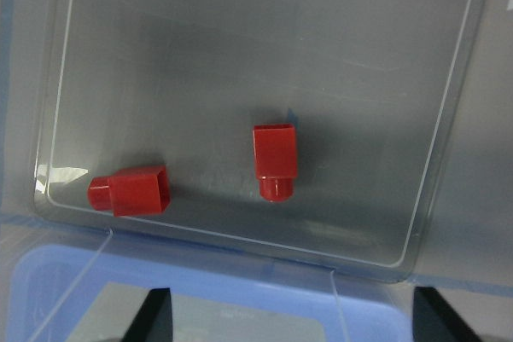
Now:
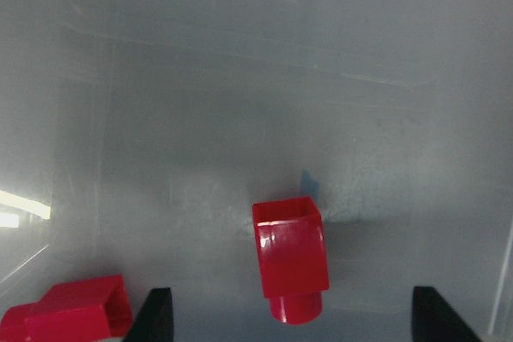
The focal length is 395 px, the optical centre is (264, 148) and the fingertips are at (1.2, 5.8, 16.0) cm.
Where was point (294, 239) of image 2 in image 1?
[277, 142]
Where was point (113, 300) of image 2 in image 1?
[161, 179]
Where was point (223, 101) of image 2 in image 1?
[239, 60]
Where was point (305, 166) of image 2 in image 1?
[290, 105]
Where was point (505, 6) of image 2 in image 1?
[430, 8]
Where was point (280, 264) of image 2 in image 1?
[267, 156]
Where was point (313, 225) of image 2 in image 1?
[289, 133]
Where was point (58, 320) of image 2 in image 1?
[129, 182]
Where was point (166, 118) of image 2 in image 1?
[201, 69]
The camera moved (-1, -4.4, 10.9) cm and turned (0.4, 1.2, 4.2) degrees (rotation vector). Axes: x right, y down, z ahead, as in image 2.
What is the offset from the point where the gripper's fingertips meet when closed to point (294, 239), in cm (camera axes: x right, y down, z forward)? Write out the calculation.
Match in image 1: (277, 142)
Lens distortion: small
With the camera's turn undone = (277, 142) rotated by (-0.4, -1.2, -4.2) degrees = (268, 144)
Parallax in y = 144 - 239 = -95 px
Pixels from centre = 144 - 148 = -4 px
Depth = (focal length * move down - pixels from centre * move ahead) / parallax = (395 * (-4.4) - (-4) * 10.9) / (-95) = (-1738 - (-43.6)) / (-95) = -1694.4 / (-95) = 17.8 cm
Right of the camera = (x - centre x) * depth / focal length = (294 - 264) * 17.8 / 395 = 1.4 cm
Down from the camera = (y - centre y) * depth / focal length = (239 - 148) * 17.8 / 395 = 4.1 cm
From the fingertips = (right, down, depth) - fingertips = (1.4, 4.1, 17.8) - (1.2, 5.8, 16.0) = (0.2, -1.7, 1.8) cm
Between the fingers? no
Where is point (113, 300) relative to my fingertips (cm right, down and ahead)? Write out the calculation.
Match in image 1: (161, 179)
Lens distortion: small
With the camera's turn undone = (161, 179) rotated by (-0.4, -1.2, -4.2) degrees = (155, 190)
Parallax in y = 190 - 300 = -110 px
Pixels from centre = 190 - 148 = 42 px
Depth = (focal length * move down - pixels from centre * move ahead) / parallax = (395 * (-4.4) - 42 * 10.9) / (-110) = (-1738 - 457.8) / (-110) = -2195.8 / (-110) = 20.0 cm
Right of the camera = (x - centre x) * depth / focal length = (113 - 264) * 20.0 / 395 = -7.6 cm
Down from the camera = (y - centre y) * depth / focal length = (300 - 148) * 20.0 / 395 = 7.7 cm
From the fingertips = (right, down, depth) - fingertips = (-7.6, 7.7, 20.0) - (1.2, 5.8, 16.0) = (-8.8, 1.9, 4.0) cm
Between the fingers? no
